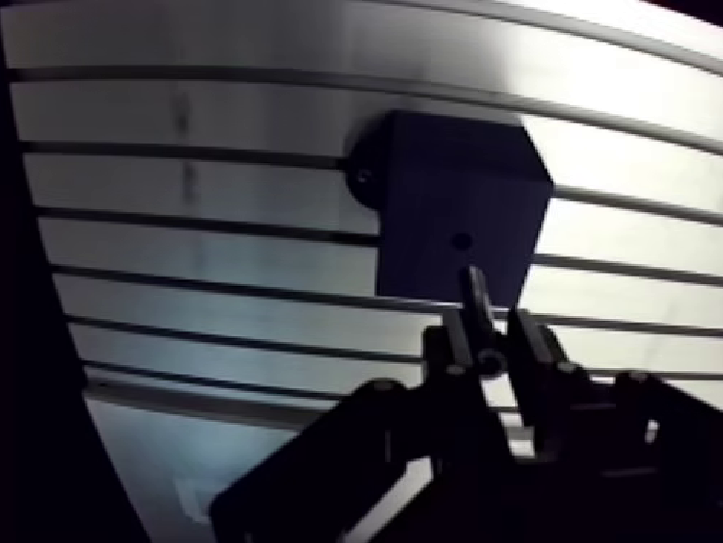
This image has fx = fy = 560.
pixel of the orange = Not in this picture
